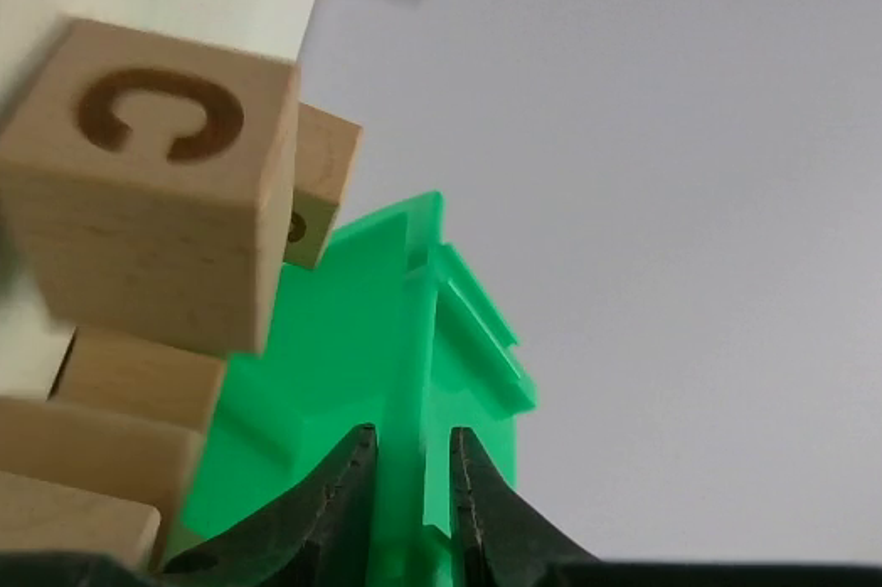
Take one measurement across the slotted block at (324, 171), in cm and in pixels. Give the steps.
Real span ≈ 4.1 cm
Edge pixels: (316, 265), (330, 114)
Apparent span = sqrt((330 - 316)^2 + (265 - 114)^2) = 152 px
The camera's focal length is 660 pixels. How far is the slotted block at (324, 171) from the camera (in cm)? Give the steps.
Depth = focal length * real span / apparent span = 660 * 4.1 / 152 = 17.8 cm
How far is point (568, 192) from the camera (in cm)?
58.4
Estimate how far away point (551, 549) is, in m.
0.080
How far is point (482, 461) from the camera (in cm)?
11.8
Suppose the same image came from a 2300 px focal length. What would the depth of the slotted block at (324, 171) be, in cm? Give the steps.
Depth = focal length * real span / apparent span = 2300 * 4.1 / 152 = 62.0 cm
